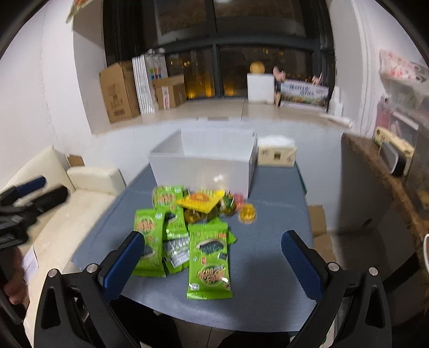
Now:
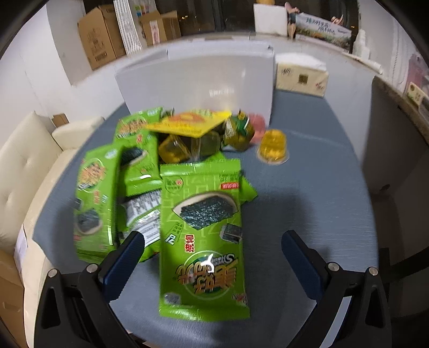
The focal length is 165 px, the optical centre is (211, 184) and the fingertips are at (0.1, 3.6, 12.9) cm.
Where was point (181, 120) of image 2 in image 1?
[196, 200]
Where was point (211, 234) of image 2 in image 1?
[213, 257]
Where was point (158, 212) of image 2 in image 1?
[187, 247]
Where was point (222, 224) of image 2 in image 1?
[218, 252]
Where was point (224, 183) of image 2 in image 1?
[219, 234]
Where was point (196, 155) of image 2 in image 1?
[204, 218]
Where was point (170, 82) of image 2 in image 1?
[187, 170]
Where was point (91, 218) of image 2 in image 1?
[147, 250]
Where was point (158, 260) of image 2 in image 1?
[188, 269]
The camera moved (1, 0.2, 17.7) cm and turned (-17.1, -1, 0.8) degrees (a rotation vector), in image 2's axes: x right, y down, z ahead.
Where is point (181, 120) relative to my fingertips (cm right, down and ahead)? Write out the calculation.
Same point in image 1: (196, 200)
Lens distortion: too large to triangulate
Depth ≈ 18.8 cm
Right of the camera ≈ -3.7 cm
Down from the camera ≈ -7.9 cm
From the fingertips = (right, down, depth) − fingertips = (-3.7, -7.9, 18.8) − (0.1, 3.6, 12.9) = (-3.8, -11.5, 5.9) cm
Would closing now pinch that exact spot? no
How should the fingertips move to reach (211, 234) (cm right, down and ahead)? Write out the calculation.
Same point in image 1: (213, 257)
Lens distortion: too large to triangulate
Depth ≈ 13.1 cm
Right of the camera = (x − centre x) × depth / focal length = (211 − 211) × 13.1 / 165 = 0.0 cm
Down from the camera = (y − centre y) × depth / focal length = (234 − 184) × 13.1 / 165 = 4.0 cm
From the fingertips = (right, down, depth) − fingertips = (0.0, 4.0, 13.1) − (0.1, 3.6, 12.9) = (-0.1, 0.4, 0.2) cm
Would closing now pinch that exact spot? yes
